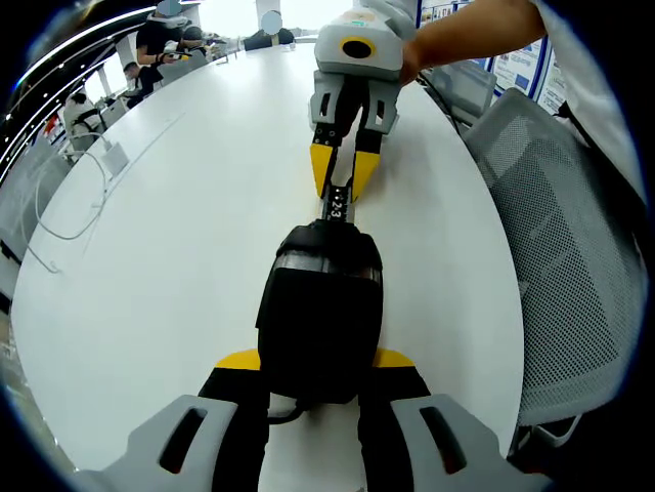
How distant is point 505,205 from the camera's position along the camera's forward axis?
0.230m

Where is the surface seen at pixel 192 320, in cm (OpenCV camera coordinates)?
(-10.3, 5.7, 14.3)

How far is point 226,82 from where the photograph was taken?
0.474m

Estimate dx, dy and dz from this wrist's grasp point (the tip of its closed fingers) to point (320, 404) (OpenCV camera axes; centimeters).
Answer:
(-0.5, 4.4, 0.0)

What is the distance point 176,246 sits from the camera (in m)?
0.177

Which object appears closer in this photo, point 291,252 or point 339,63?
point 291,252

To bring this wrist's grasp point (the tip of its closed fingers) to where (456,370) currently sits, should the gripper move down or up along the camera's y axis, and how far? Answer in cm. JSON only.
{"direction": "down", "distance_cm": 3.8}

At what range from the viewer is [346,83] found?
16.7 centimetres

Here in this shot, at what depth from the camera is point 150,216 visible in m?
0.197

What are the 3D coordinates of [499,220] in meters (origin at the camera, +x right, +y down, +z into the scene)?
(0.223, -0.034, 0.203)

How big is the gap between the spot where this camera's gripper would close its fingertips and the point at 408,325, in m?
0.069

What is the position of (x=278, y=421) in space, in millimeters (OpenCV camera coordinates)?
(-27, 107, 100)

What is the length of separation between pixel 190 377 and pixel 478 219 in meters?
0.319

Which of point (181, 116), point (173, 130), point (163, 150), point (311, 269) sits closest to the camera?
point (311, 269)

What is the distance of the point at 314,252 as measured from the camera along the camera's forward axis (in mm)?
71

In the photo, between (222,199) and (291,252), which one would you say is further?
(222,199)

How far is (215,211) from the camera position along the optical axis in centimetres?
19.8

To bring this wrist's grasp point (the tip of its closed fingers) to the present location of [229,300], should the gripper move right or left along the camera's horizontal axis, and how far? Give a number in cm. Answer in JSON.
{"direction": "left", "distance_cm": 7.5}

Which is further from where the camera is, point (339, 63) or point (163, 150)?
point (163, 150)

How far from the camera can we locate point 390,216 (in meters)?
0.198

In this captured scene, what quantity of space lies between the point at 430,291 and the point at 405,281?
24 millimetres

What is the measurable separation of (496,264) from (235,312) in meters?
0.252

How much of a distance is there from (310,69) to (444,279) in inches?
27.48

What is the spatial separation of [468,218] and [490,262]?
56 mm

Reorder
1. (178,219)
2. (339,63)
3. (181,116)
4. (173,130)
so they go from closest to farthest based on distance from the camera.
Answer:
1. (339,63)
2. (178,219)
3. (173,130)
4. (181,116)

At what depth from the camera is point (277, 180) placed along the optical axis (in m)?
0.220

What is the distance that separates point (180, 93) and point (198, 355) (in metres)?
0.814
